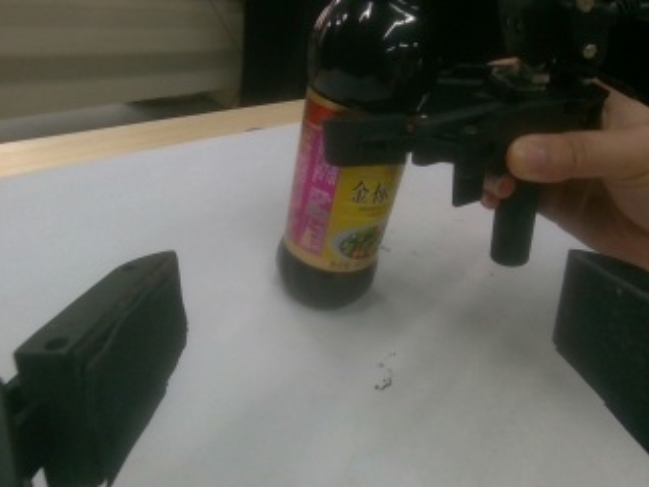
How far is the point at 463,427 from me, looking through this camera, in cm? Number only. 23.2
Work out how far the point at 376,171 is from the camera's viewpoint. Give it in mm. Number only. 227
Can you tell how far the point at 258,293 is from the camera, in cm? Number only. 28.7
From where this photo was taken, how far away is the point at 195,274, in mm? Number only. 289
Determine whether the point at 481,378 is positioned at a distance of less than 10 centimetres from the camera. Nope.
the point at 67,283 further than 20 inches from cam Nope.
